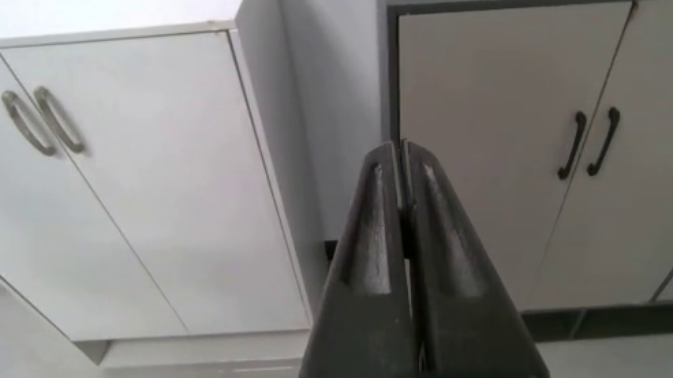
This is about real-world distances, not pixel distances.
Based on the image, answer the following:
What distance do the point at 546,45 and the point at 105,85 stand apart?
59.7 cm

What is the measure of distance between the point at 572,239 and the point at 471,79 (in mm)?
521

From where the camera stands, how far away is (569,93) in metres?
0.644

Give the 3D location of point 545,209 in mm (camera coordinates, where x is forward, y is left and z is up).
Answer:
(857, -411, -40)

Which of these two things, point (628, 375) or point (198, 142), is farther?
point (628, 375)

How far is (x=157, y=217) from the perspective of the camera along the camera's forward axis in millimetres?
852

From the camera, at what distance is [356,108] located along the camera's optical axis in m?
1.054

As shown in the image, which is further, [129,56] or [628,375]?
[628,375]

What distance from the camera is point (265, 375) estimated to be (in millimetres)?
1089

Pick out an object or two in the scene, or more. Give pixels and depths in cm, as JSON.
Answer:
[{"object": "dark cabinet", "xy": [589, 153], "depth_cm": 73.8}, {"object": "white cabinet", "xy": [112, 169], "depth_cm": 75.3}]

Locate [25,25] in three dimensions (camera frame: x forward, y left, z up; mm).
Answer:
(585, 390, 207)

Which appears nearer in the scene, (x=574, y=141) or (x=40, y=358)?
(x=574, y=141)

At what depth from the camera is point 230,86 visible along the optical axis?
0.619m

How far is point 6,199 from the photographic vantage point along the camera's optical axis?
2.659 ft

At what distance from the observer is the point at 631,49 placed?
0.588 metres

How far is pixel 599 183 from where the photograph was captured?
31.38 inches

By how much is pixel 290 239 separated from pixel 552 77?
0.544 m

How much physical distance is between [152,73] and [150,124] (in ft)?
0.315
